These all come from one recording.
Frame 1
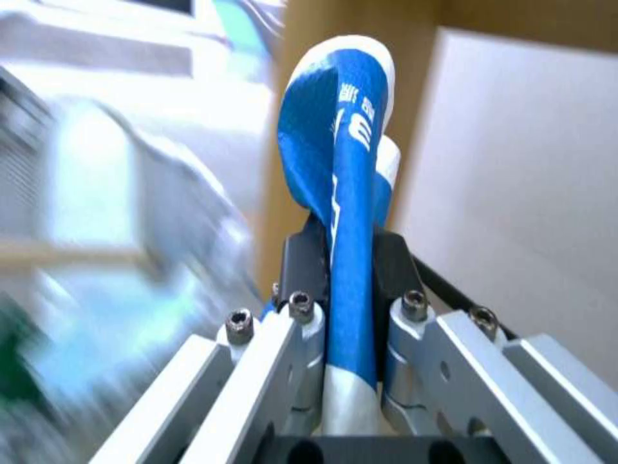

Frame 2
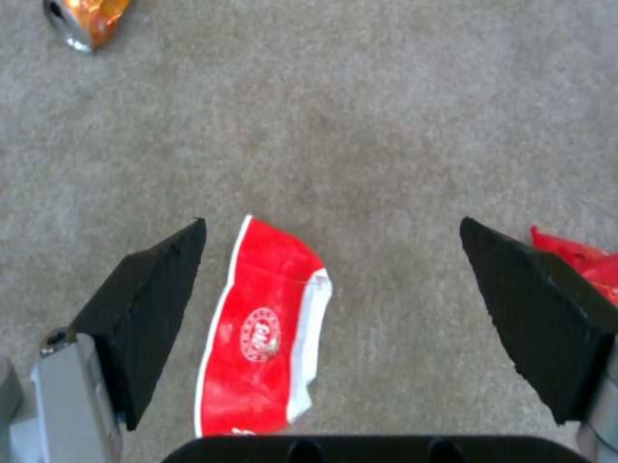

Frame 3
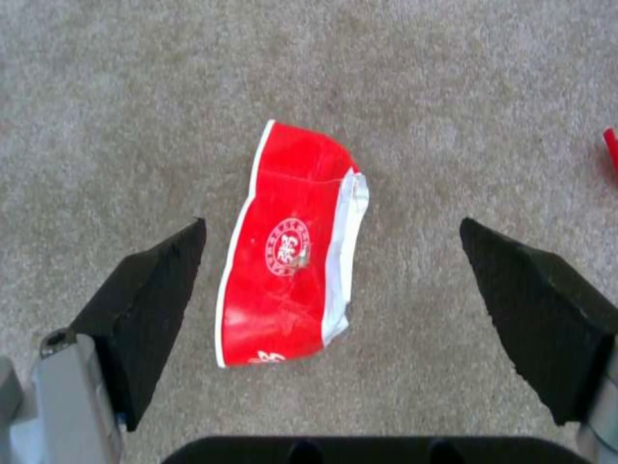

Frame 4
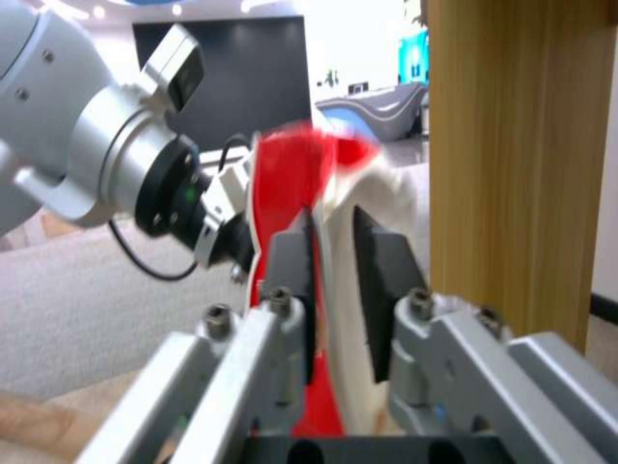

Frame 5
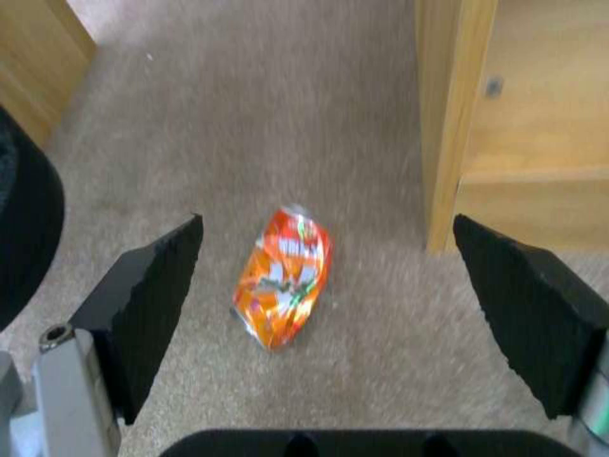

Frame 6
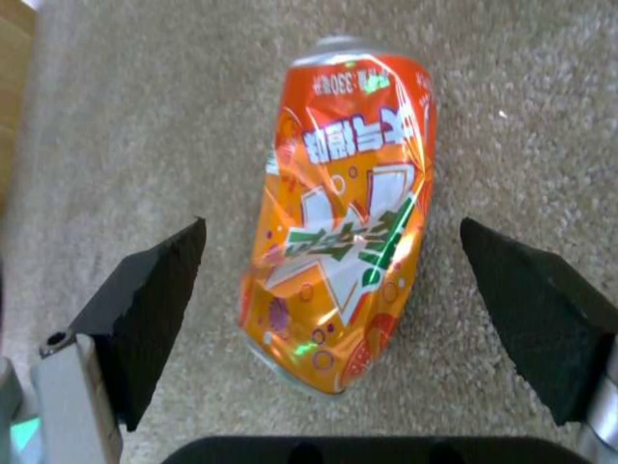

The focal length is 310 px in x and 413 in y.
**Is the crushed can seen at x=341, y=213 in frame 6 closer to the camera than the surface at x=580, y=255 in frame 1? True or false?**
true

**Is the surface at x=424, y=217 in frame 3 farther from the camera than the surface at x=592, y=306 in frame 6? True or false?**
true

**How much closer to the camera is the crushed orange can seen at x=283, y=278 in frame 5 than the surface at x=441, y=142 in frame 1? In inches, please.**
25.2 inches

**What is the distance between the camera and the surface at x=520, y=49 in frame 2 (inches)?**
17.9 inches

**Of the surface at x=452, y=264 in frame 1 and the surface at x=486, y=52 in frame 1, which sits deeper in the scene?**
the surface at x=452, y=264 in frame 1

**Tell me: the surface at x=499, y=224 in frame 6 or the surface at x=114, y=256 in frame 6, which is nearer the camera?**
the surface at x=499, y=224 in frame 6

